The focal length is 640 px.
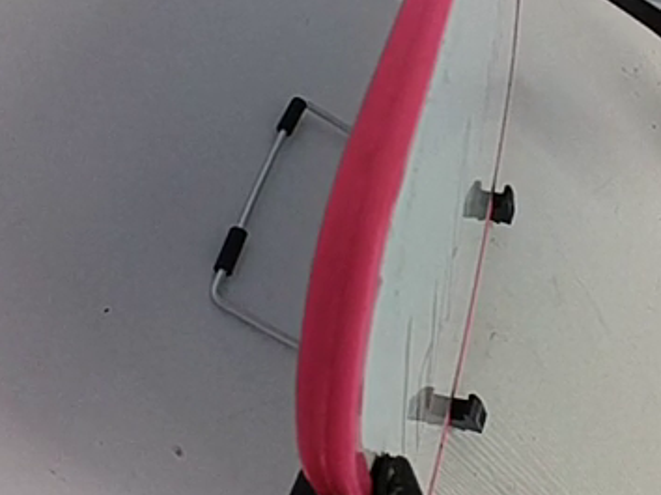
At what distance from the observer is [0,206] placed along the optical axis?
30.8cm

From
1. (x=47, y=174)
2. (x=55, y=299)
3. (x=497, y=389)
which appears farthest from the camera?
(x=497, y=389)

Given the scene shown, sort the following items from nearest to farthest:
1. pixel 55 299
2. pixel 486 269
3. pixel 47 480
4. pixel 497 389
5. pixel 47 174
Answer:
pixel 47 480, pixel 55 299, pixel 47 174, pixel 497 389, pixel 486 269

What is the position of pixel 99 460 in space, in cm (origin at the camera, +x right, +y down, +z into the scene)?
(-11.0, 10.4, 28.3)

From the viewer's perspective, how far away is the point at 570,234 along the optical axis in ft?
1.586

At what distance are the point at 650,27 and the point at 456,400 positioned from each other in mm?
253

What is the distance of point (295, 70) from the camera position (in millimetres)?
434

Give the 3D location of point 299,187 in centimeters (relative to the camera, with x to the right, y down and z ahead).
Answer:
(-1.9, -3.7, 39.5)

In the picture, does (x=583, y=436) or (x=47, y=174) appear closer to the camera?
(x=47, y=174)

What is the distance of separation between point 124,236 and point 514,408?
26.1cm

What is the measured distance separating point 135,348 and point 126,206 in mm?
80

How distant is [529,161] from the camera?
1.635ft

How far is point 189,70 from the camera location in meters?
0.394

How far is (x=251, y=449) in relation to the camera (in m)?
0.316

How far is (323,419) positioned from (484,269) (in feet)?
1.247

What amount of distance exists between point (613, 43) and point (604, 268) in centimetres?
32.1

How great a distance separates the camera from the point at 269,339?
0.347m

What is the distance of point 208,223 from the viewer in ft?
1.176

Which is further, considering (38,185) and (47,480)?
(38,185)

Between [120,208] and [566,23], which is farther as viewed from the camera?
[566,23]

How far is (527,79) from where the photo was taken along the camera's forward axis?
0.547m

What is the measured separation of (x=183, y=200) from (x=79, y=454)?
153mm

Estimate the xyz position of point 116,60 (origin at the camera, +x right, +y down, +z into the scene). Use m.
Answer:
(-0.136, -0.114, 0.374)
